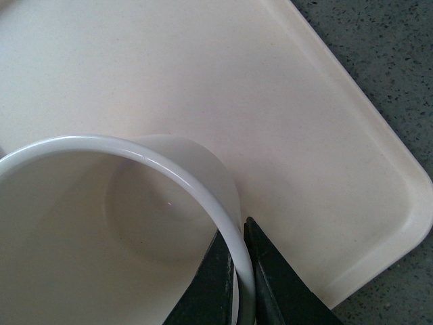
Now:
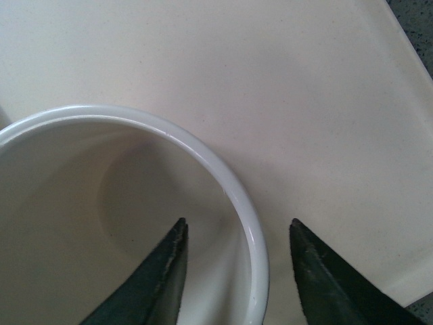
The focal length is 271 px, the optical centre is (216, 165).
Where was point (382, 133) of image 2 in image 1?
[326, 134]
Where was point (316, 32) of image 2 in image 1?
[259, 54]
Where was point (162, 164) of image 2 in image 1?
[137, 178]
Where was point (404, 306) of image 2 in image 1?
[363, 286]
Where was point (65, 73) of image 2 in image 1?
[49, 108]
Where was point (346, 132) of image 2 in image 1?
[294, 136]
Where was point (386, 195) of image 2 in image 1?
[337, 187]
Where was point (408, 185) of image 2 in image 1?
[355, 177]
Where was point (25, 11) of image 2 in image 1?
[12, 60]
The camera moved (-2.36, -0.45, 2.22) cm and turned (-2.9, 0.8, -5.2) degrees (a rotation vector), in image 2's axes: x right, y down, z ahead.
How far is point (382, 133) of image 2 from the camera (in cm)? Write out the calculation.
In image 1: (326, 134)
Lens distortion: small
With the camera's turn undone = (326, 134) rotated by (2.9, -0.8, 5.2) degrees = (325, 130)
Disparity in x = 325 - 382 = -57 px
Pixels from centre = 325 - 216 = 109 px
Depth = (focal length × move right - pixels from centre × move ahead) / disparity = (271 × (-2.36) - 109 × 2.22) / (-57) = (-639.56 - 241.98) / (-57) = -881.54 / (-57) = 15.5 cm
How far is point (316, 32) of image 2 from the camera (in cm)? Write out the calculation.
In image 1: (259, 54)
Lens distortion: small
With the camera's turn undone = (259, 54) rotated by (2.9, -0.8, 5.2) degrees = (267, 42)
Disparity in x = 267 - 316 = -49 px
Pixels from centre = 267 - 216 = 51 px
Depth = (focal length × move right - pixels from centre × move ahead) / disparity = (271 × (-2.36) - 51 × 2.22) / (-49) = (-639.56 - 113.22) / (-49) = -752.78 / (-49) = 15.4 cm
